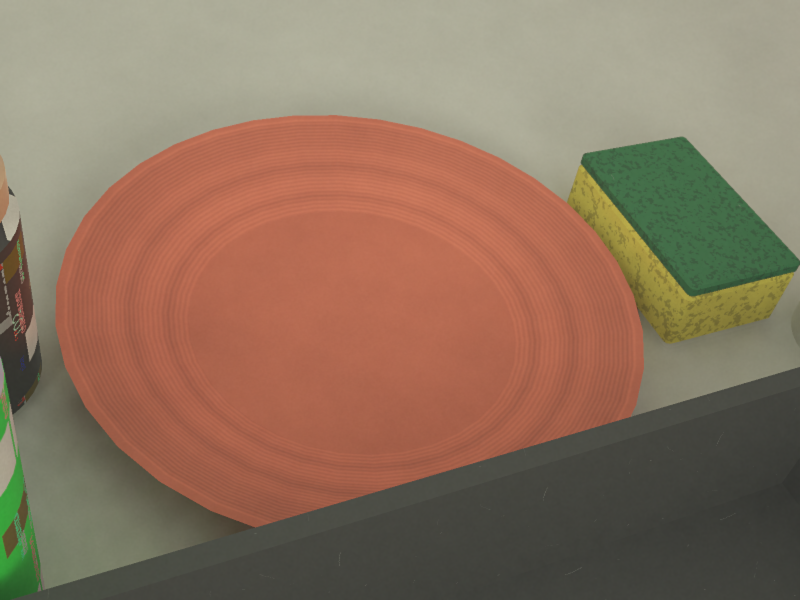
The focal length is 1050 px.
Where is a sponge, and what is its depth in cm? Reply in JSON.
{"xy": [682, 238], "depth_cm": 46.5}
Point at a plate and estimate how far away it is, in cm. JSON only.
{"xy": [338, 313], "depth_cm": 45.0}
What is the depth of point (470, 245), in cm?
48.9
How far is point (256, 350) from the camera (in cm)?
42.9
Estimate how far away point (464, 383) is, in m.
0.433
